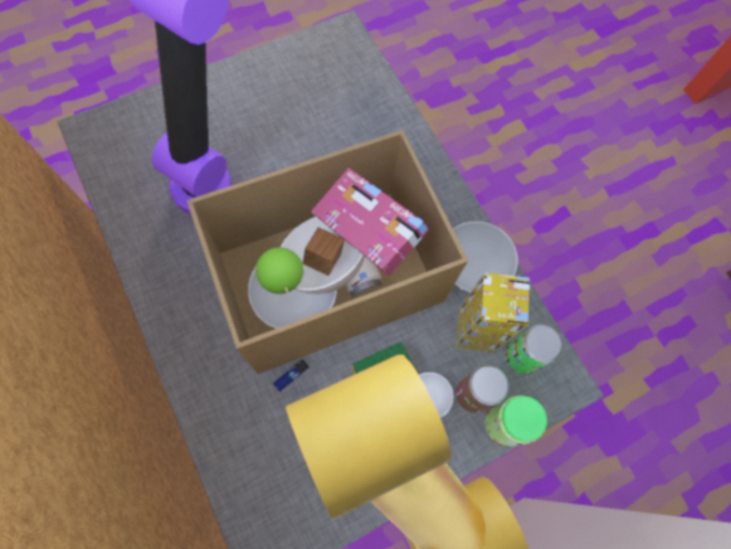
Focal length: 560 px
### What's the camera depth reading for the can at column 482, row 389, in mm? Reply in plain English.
The camera is 906 mm from the can at column 482, row 389.

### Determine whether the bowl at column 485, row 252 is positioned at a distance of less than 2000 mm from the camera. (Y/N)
Y

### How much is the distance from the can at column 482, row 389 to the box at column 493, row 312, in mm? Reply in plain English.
I get 135 mm.

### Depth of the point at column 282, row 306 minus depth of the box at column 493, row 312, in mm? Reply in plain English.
194 mm, approximately.

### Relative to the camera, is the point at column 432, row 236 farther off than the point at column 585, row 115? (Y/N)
N

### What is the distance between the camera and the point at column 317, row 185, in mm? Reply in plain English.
That's 1002 mm.

